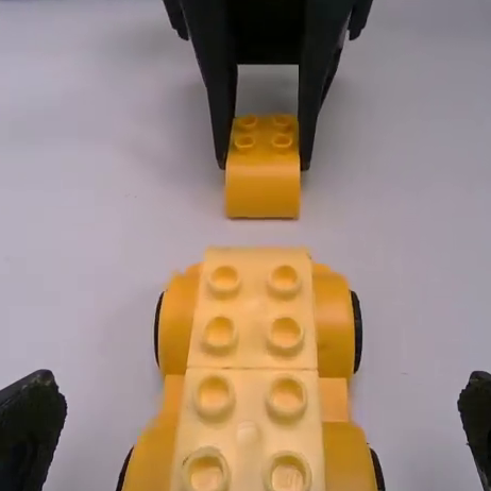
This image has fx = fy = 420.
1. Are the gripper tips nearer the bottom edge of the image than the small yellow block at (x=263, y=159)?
Yes.
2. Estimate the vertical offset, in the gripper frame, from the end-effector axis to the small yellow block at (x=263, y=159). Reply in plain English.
The up/down move of the end effector in its own frame that lines it up with the small yellow block at (x=263, y=159) is 0.027 m up.
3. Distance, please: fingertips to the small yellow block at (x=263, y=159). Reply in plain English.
The straight-line distance between the gripper tips and the small yellow block at (x=263, y=159) is 0.108 m.
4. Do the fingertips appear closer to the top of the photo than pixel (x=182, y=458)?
Yes.
